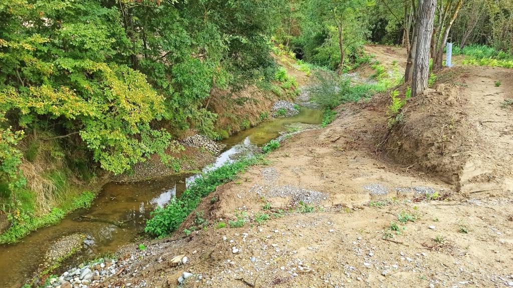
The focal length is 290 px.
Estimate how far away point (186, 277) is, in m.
4.762
